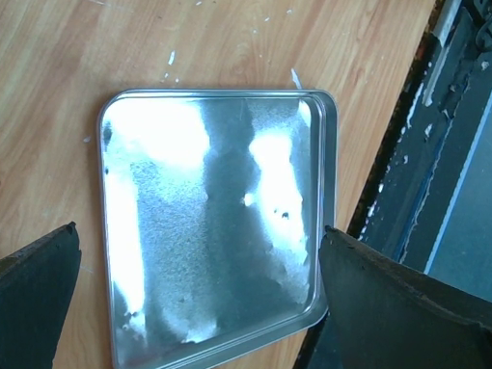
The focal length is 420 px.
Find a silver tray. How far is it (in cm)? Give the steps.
Pixel: (217, 157)
Edges: (217, 91), (217, 364)
Size in the image = 364 - 91 = 273 px
Real size ≈ 18.9 cm
Depth = focal length · real size / size in the image = 420 · 18.9 / 273 = 29.1 cm
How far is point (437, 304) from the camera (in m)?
0.08
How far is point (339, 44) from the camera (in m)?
0.32
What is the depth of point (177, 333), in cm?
27.8
